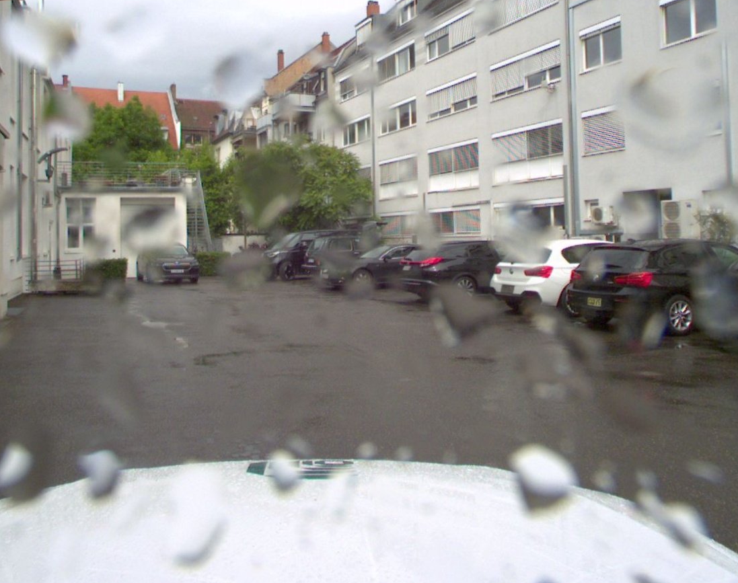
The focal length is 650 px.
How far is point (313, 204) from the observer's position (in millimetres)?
34847

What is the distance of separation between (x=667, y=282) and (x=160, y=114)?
2762 inches

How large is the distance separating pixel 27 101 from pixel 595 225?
2002cm

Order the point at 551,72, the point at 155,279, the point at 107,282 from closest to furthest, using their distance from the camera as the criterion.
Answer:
the point at 107,282 → the point at 155,279 → the point at 551,72

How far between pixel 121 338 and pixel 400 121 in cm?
2923

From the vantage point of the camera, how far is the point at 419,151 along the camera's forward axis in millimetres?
34852

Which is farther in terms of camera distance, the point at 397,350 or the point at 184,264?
the point at 184,264

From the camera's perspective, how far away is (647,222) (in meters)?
24.2

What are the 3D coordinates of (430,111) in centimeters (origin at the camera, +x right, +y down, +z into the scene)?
(294, -935, 3384)

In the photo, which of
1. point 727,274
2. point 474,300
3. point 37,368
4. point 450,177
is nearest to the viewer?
point 37,368

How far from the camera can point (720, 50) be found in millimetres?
20186

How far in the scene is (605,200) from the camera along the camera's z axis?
80.1 ft

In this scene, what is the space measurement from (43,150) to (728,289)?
21.8 metres

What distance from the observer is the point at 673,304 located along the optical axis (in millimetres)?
10415

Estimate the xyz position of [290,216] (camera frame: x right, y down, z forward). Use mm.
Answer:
(-4868, -4418, 37731)

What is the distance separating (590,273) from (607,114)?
15.4 m

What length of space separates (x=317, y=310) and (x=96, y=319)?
4.53 meters

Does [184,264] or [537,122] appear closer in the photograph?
[184,264]

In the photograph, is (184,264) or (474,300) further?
(184,264)

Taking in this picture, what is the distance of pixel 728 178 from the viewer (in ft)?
67.0

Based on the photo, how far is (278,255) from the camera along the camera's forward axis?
24685 millimetres

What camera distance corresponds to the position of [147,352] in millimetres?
8637

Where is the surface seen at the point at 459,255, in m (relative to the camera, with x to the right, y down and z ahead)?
(2.01, -0.88, 15.89)
